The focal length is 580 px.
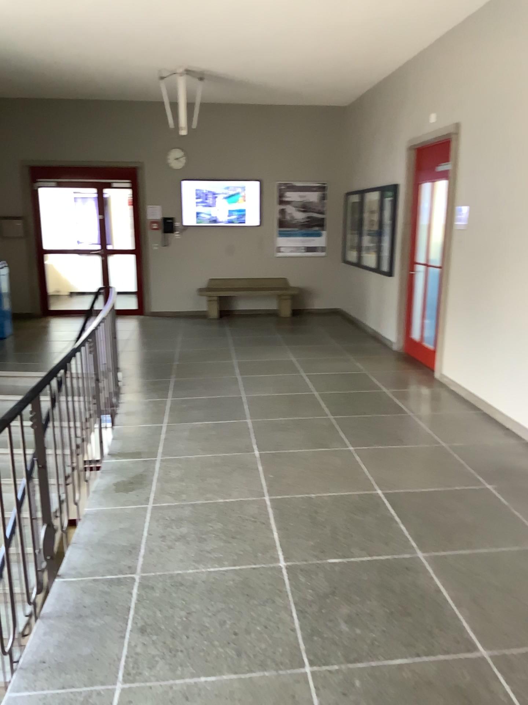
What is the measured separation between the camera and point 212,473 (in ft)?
12.4

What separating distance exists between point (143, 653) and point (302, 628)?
64 cm

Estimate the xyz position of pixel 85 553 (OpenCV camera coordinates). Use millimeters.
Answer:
(-881, 1034, 2889)

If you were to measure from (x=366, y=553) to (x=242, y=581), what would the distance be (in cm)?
64

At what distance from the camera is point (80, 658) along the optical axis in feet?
7.23

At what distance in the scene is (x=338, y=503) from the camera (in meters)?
3.37

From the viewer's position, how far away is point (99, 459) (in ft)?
13.0

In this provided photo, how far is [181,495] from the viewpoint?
11.4ft

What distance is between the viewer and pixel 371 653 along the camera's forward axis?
2.23 meters

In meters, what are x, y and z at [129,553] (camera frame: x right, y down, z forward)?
(-0.66, 1.03, 2.89)

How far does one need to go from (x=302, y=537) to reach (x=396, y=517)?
1.84 feet

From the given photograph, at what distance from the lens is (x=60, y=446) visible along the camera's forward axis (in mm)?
3002

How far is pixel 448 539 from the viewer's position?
2994 millimetres

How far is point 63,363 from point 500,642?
2460mm

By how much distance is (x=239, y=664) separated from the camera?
2.19 metres

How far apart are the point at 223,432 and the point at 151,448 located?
1.91 ft

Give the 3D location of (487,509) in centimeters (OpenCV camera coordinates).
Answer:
(127, 93, 330)
